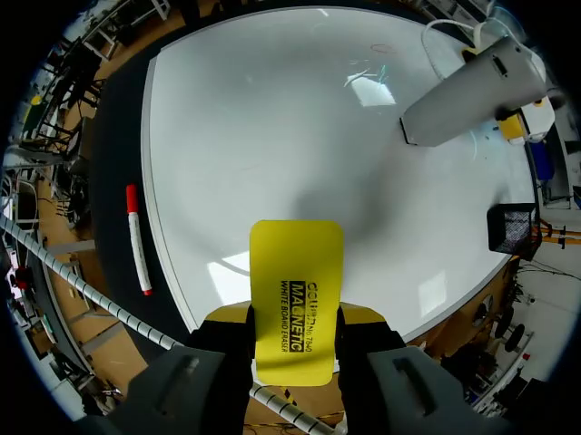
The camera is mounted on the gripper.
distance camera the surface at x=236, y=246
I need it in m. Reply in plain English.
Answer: About 0.187m from the camera.
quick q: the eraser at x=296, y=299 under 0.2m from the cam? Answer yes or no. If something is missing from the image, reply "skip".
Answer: Yes
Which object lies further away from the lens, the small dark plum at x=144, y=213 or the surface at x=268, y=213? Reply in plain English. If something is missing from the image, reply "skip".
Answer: skip
